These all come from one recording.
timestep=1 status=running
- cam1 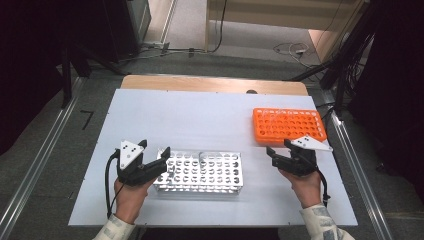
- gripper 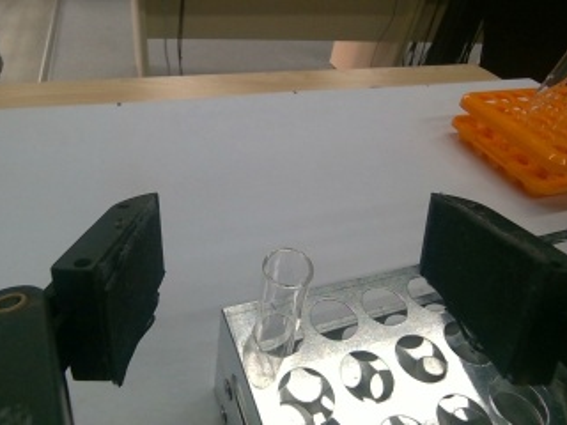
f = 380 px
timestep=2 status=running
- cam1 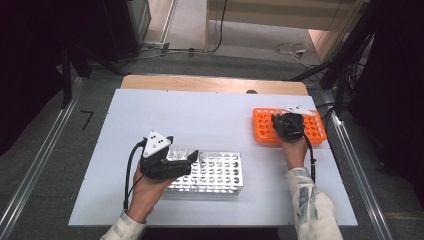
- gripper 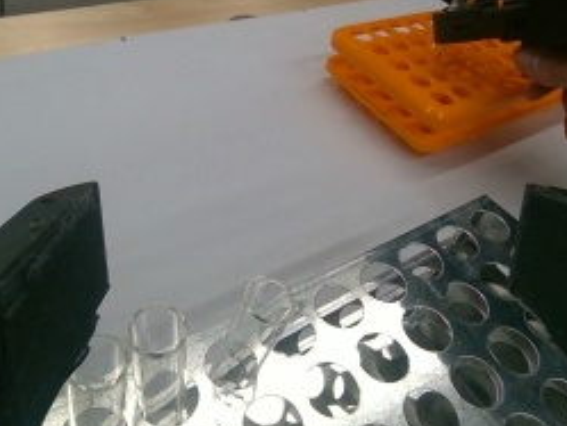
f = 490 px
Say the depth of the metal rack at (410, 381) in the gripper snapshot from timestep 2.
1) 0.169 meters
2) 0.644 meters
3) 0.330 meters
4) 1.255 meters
1)
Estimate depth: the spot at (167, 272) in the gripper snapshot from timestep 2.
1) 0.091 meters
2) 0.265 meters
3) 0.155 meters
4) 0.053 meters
2)
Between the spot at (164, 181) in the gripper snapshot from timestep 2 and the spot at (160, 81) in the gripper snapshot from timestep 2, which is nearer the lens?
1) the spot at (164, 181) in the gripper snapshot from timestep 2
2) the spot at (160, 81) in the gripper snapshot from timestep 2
1)
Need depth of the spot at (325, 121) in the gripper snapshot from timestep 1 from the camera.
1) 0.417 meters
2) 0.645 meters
1)
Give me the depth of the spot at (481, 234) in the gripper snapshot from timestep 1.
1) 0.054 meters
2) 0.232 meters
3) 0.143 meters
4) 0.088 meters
4)
